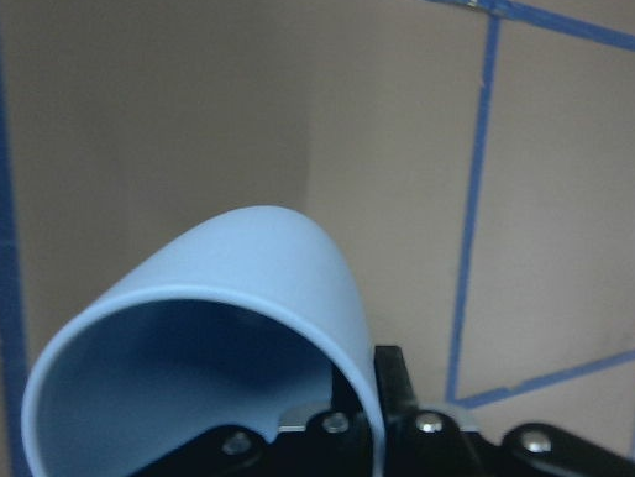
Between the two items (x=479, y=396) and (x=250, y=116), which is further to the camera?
(x=479, y=396)

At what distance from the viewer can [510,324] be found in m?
0.379

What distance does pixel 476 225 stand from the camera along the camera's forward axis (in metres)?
0.340

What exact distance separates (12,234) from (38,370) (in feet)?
0.328

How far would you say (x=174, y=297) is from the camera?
0.397ft

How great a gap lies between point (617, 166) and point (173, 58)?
323mm

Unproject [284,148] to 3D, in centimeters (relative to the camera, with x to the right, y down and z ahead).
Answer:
(-1.5, -4.0, 26.1)

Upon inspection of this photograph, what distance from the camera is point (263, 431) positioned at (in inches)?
7.58

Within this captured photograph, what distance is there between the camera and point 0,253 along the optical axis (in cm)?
21.0

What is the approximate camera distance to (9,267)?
0.212 metres

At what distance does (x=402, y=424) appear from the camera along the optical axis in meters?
0.116

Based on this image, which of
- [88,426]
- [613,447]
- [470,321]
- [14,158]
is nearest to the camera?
[88,426]

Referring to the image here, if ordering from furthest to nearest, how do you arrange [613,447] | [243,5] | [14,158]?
[613,447], [243,5], [14,158]

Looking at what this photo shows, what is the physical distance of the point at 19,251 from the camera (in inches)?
8.37

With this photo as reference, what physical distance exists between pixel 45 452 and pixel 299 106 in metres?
0.174

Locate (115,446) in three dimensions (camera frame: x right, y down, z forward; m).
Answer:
(-0.056, 0.058, 0.161)

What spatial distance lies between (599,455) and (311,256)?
0.093 metres

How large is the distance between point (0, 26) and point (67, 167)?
0.167 ft

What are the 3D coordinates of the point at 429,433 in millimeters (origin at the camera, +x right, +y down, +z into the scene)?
(21, 36, 108)

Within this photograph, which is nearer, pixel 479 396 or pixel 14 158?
pixel 14 158

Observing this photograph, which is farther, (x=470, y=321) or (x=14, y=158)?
(x=470, y=321)

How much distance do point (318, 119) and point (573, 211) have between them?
21.6 centimetres

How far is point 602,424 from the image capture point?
1.560 ft
